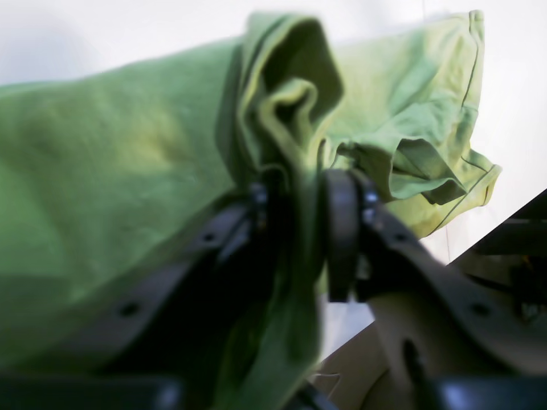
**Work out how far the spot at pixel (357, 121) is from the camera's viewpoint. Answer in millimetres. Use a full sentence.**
The distance between the lens and the spot at pixel (357, 121) is 197 mm.

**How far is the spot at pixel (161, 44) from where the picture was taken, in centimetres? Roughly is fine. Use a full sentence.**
The depth of the spot at pixel (161, 44) is 15 cm.

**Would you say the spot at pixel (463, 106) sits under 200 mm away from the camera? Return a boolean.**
False

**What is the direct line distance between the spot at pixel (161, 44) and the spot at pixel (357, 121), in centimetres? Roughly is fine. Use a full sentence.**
The straight-line distance between the spot at pixel (161, 44) and the spot at pixel (357, 121) is 12 cm.

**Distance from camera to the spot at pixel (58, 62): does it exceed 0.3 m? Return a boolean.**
False

